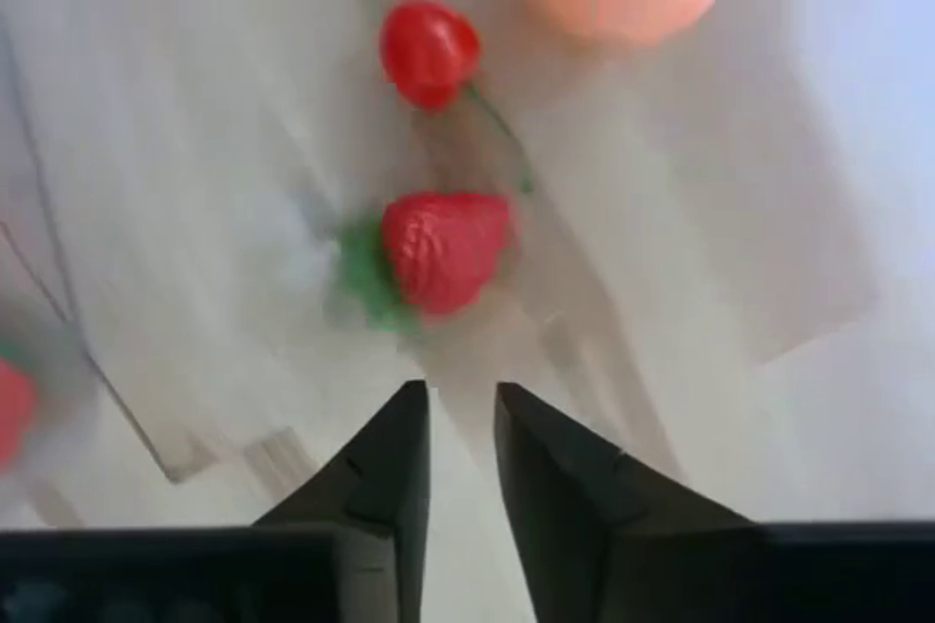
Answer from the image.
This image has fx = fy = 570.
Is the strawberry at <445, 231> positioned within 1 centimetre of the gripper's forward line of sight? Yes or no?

No.

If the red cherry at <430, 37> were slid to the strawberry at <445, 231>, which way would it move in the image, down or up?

down

